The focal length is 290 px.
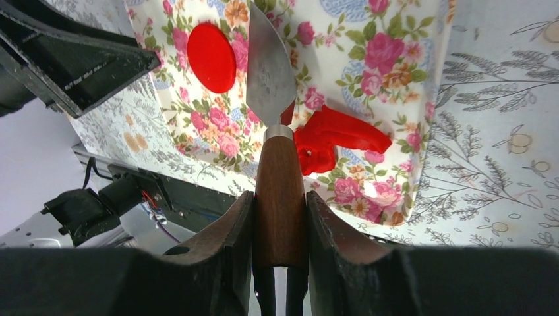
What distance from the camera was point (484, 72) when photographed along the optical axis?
0.161 metres

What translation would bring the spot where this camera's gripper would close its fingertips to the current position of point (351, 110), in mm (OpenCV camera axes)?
(53, -57, 68)

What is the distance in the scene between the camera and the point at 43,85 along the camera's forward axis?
8.73 inches

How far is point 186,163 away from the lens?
418 millimetres

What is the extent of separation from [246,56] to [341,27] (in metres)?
0.092

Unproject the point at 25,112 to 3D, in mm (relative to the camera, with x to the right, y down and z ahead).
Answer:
(-588, -112, 645)

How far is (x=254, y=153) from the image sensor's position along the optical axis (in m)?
0.309

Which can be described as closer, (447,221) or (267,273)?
(267,273)

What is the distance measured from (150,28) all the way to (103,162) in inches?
17.63

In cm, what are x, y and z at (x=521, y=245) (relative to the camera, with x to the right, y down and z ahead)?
(16.9, 5.9, 19.9)

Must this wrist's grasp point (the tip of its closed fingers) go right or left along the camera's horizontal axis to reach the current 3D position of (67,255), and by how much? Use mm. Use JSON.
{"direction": "left", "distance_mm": 25}

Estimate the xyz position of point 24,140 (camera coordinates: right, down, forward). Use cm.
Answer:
(-59.7, -4.8, 65.3)

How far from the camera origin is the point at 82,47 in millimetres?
226

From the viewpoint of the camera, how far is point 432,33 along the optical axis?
16.3 centimetres

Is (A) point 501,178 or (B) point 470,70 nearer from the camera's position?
(B) point 470,70

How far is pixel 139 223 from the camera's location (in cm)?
71.4

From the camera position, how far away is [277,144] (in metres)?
0.162

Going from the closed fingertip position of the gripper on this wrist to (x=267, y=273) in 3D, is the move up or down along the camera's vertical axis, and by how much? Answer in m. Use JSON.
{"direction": "down", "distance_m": 0.023}

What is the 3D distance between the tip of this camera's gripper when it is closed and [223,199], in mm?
276

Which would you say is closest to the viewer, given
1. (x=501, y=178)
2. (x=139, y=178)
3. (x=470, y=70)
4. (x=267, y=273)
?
(x=267, y=273)

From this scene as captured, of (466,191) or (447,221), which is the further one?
(447,221)

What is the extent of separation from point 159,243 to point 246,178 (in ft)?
1.569

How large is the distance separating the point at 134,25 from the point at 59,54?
0.411 ft

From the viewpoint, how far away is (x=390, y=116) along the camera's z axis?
202 millimetres

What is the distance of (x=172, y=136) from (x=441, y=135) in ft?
1.063

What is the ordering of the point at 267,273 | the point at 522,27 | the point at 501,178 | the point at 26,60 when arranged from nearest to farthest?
1. the point at 267,273
2. the point at 522,27
3. the point at 501,178
4. the point at 26,60

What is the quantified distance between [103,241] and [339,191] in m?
0.791
